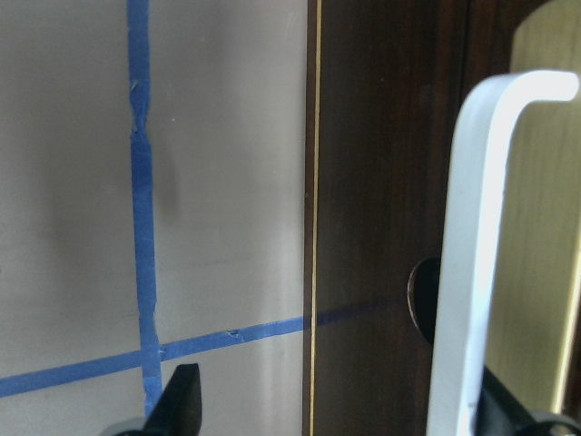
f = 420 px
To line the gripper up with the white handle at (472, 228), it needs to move 42 millimetres to the right.
